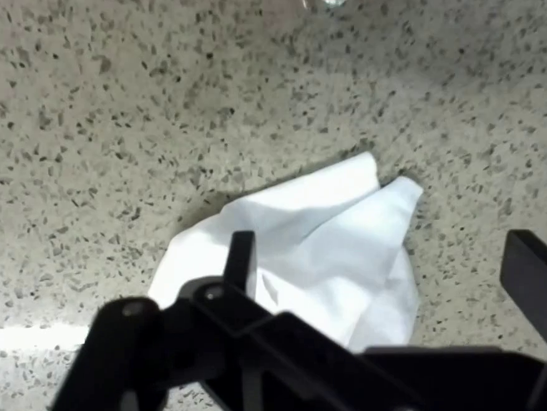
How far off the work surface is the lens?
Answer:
8.7 inches
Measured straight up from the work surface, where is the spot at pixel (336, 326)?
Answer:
0.7 inches
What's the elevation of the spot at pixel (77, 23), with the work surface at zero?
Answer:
0.0 inches
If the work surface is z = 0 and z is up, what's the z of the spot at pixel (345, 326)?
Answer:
0.6 inches
